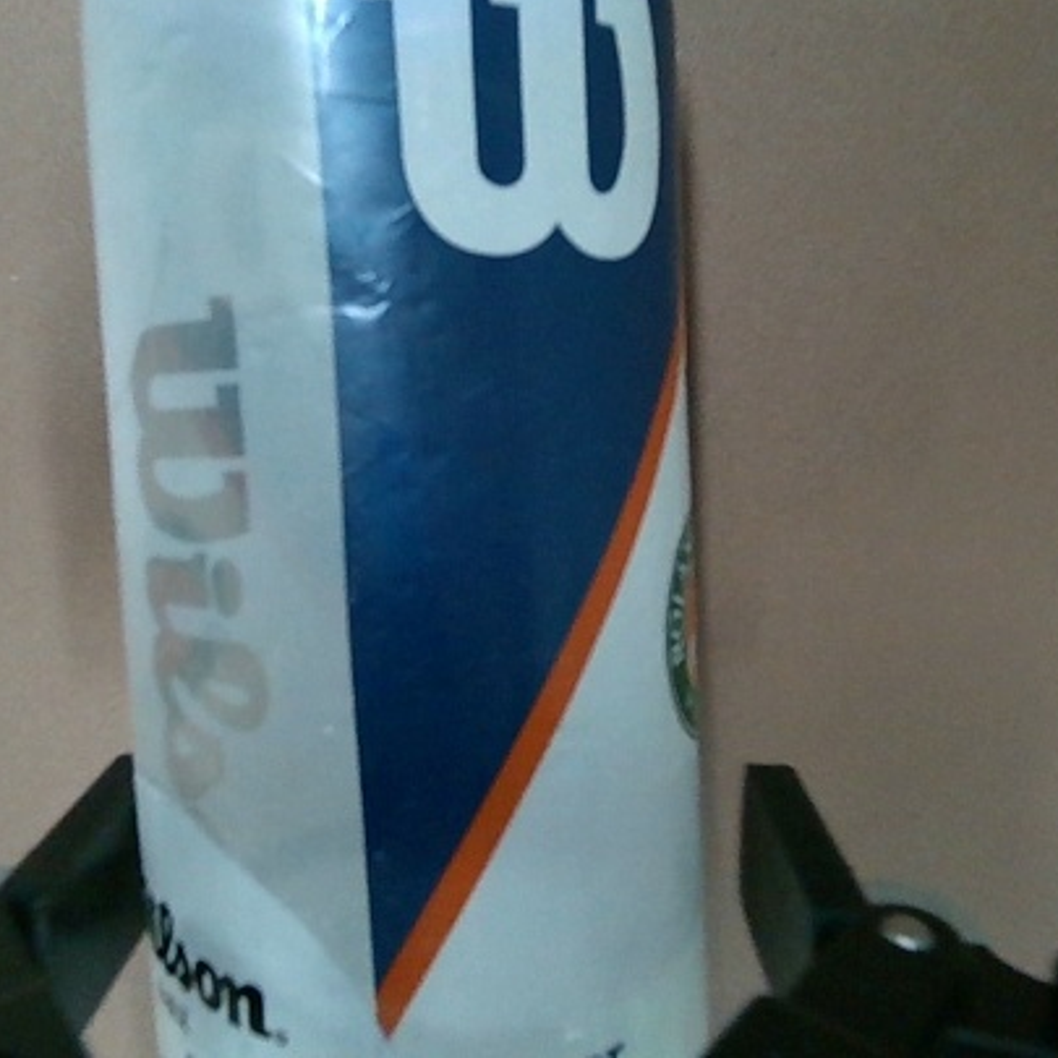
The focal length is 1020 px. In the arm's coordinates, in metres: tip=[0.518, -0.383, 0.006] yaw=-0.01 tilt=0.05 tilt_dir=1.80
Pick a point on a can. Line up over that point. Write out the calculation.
Can: at (382, 27)
Spot straight below the gripper: (456, 825)
Offset right in the picture ≈ 0.000 m
Offset up in the picture ≈ 0.104 m
Picture right, in the arm's axes = (cos(yaw), sin(yaw)) = (cos(-0.01), sin(-0.01)) = (1.000, -0.010)
Picture up, in the arm's axes = (-sin(yaw), cos(yaw)) = (0.010, 1.000)
Move = offset right × picture right + offset up × picture up = 0.000 × (1.000, -0.010) + 0.104 × (0.010, 1.000) = (0.001, 0.104) m
Target = tip + move = (0.518, -0.383) + (0.001, 0.104) = (0.519, -0.279) m
Length of the move = √(0.001² + 0.104²) = 0.104 m
Lined up already (within 0.02 m)? 0.104 ≥ 0.02, so no
